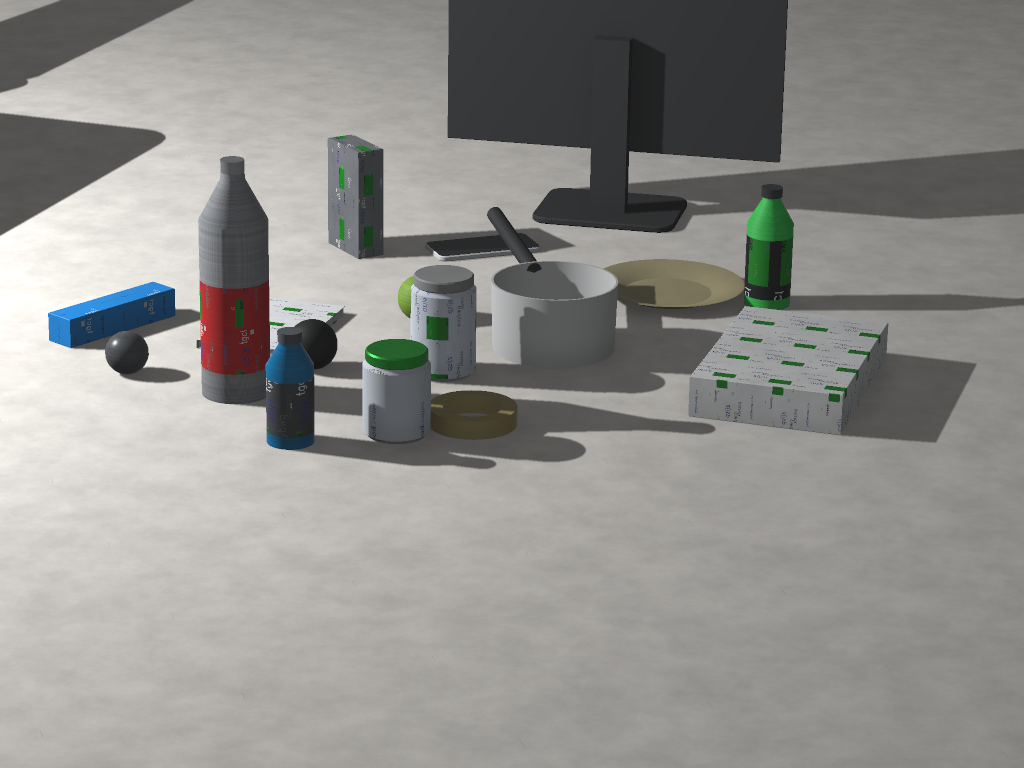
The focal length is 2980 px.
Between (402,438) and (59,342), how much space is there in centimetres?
59.0

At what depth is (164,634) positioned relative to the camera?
315.0 cm

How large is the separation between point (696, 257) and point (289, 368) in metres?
0.970

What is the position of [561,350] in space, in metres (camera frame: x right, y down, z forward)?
(0.065, -0.044, 3.939)

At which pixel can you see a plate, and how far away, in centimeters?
(674, 283), 427.8 centimeters

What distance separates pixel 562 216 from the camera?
4.558 meters

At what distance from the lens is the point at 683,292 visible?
4.240 metres

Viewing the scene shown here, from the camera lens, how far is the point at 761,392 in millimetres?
3743

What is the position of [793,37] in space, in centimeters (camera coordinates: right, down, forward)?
(54.0, -66.4, 571.9)

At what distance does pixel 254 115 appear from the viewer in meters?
5.122

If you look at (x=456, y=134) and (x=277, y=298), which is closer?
(x=277, y=298)

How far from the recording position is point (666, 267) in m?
4.321

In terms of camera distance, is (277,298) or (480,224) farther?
(480,224)

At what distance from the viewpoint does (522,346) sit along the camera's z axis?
394.8 centimetres

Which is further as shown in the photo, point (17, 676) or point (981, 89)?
point (981, 89)

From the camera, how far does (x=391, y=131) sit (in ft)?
16.531

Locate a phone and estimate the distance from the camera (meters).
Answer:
[475,247], 4.410 meters

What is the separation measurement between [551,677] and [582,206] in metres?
1.648

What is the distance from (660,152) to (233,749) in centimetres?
186.7
